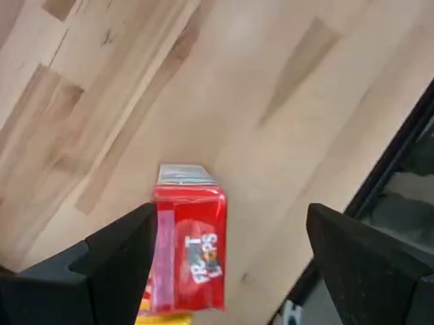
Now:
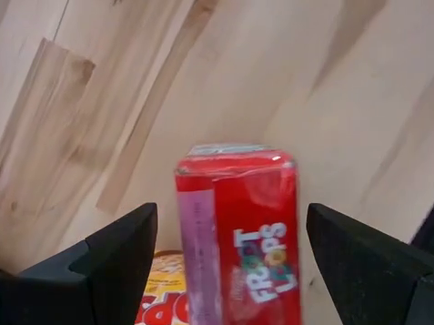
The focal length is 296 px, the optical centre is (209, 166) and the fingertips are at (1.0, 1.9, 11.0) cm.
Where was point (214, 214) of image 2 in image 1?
[173, 226]
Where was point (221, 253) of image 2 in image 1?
[176, 251]
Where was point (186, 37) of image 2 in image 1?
[161, 77]
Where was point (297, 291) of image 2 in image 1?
[222, 277]
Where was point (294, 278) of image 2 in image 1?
[220, 268]
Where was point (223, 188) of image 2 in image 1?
[180, 210]
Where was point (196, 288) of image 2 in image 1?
[158, 272]
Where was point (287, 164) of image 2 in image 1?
[221, 197]
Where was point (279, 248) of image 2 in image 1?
[212, 249]
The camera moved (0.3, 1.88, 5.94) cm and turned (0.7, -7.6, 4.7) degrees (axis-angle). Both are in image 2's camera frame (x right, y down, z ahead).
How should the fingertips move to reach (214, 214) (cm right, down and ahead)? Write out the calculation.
In image 1: (173, 226)
Lens distortion: small
Without the rotation = (173, 226) rotated by (-0.7, 7.6, -4.7) degrees = (218, 231)
Parallax in y = 231 - 214 = 17 px
Pixels from centre = 231 - 166 = 65 px
Depth = (focal length * move down - pixels from centre * move ahead) / parallax = (296 * 1.88 - 65 * 5.94) / 17 = (556.48 - 386.1) / 17 = 170.38 / 17 = 10.0 cm
Right of the camera = (x - centre x) * depth / focal length = (214 - 209) * 10.0 / 296 = 0.2 cm
Down from the camera = (y - centre y) * depth / focal length = (214 - 166) * 10.0 / 296 = 1.6 cm
Offset = (right, down, depth) - fingertips = (0.2, 1.6, 10.0) - (1.0, 1.9, 11.0) = (-0.8, -0.3, -1.0) cm
Would closing now pinch that exact spot? yes
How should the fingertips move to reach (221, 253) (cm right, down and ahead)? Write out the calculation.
In image 1: (176, 251)
Lens distortion: small
Without the rotation = (176, 251) rotated by (-0.7, 7.6, -4.7) degrees = (223, 255)
Parallax in x = 223 - 221 = 2 px, too small to triangulate
Depth ≈ 10.7 cm
Right of the camera = (x - centre x) * depth / focal length = (221 - 209) * 10.7 / 296 = 0.4 cm
Down from the camera = (y - centre y) * depth / focal length = (253 - 166) * 10.7 / 296 = 3.1 cm
Offset = (right, down, depth) - fingertips = (0.4, 3.1, 10.7) - (1.0, 1.9, 11.0) = (-0.6, 1.2, -0.3) cm
Would closing now pinch that exact spot? maybe
